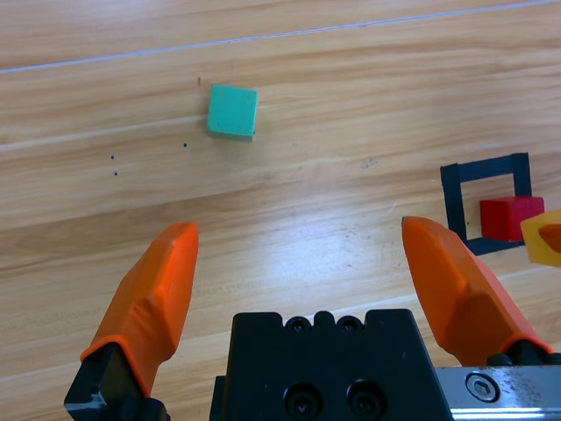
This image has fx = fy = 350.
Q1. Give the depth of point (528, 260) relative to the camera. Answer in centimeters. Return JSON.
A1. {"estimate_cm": 38.2}

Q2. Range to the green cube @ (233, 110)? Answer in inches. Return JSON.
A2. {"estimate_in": 11.7}

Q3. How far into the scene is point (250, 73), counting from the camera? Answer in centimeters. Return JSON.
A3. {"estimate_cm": 33.7}

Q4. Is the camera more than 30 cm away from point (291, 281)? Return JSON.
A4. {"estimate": true}

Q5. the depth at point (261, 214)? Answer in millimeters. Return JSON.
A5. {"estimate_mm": 348}

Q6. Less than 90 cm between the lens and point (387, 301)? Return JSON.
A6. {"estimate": true}

